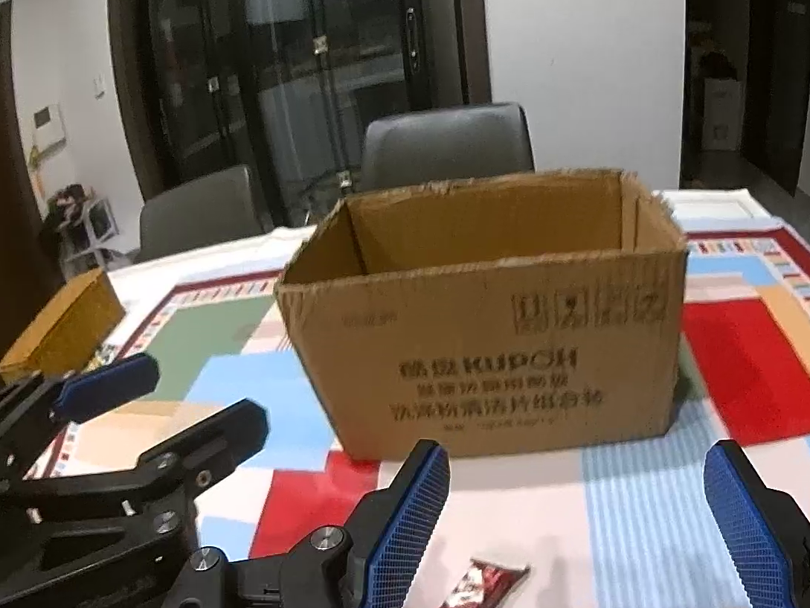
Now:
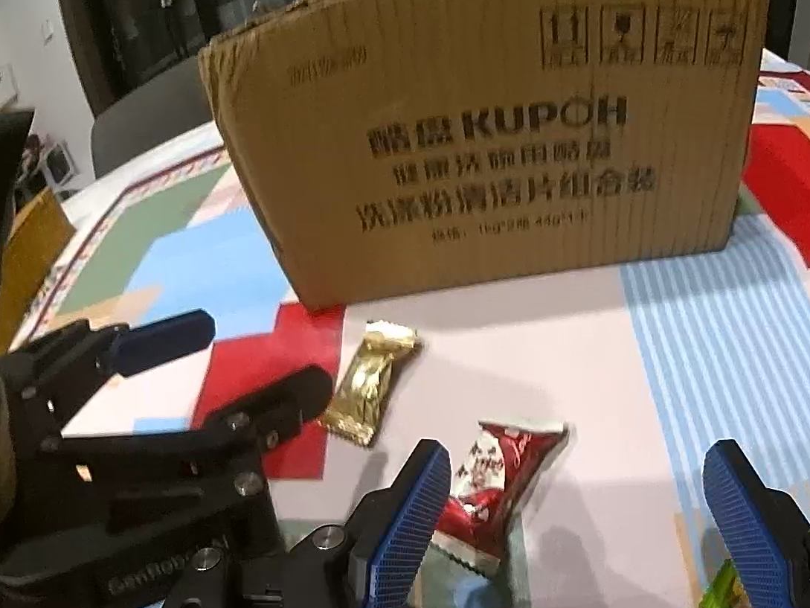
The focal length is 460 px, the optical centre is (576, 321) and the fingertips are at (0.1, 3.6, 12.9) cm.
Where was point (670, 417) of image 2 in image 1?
[602, 566]
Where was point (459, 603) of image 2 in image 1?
out of view
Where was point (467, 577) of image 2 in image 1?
out of view
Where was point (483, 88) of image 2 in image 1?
[476, 343]
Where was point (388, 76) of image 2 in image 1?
[411, 330]
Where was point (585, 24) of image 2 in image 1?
[544, 304]
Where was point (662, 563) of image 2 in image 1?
out of view
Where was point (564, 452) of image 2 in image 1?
[525, 584]
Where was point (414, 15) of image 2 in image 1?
[427, 296]
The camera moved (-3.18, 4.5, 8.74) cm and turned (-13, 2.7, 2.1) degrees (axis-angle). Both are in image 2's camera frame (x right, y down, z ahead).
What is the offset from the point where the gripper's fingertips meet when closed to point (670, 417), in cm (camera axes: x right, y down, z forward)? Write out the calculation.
Same point in image 1: (602, 566)
Lens distortion: significant, but it mostly cancels in the depth
With the camera's turn undone = (602, 566) rotated by (13, -2.7, -2.1) degrees = (585, 444)
Parallax in x = 585 − 670 = -85 px
Pixels from centre = 585 − 576 = 9 px
Depth = (focal length × move right − pixels from centre × move ahead) ÷ parallax = (460 × (-3.18) − 9 × 8.74) ÷ (-85) = (-1462.8 − 78.66) ÷ (-85) = -1541.46 ÷ (-85) = 18.1 cm
Right of the camera ≈ 3.8 cm
Down from the camera ≈ 3.9 cm
From the fingertips = (right, down, depth) − fingertips = (3.8, 3.9, 18.1) − (0.1, 3.6, 12.9) = (3.7, 0.3, 5.2) cm
Would closing now pinch that exact spot? no
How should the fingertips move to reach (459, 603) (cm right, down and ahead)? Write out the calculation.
Same point in image 1: out of view, so can't triangulate
Depth ≈ 13.6 cm
Right of the camera ≈ -4.1 cm
Down from the camera ≈ 9.9 cm
From the fingertips = (right, down, depth) − fingertips = (-4.1, 9.9, 13.6) − (0.1, 3.6, 12.9) = (-4.2, 6.3, 0.7) cm
Would closing now pinch that exact spot? no
